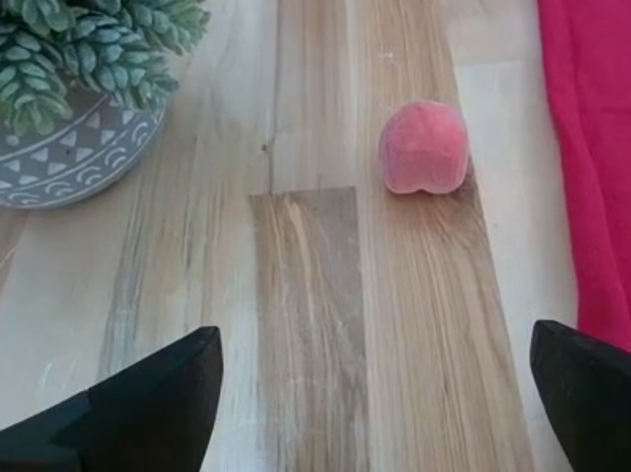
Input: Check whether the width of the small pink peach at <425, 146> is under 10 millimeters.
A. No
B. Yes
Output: A
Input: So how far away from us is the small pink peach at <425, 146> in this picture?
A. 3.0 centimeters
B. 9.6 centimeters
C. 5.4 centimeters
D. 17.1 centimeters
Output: D
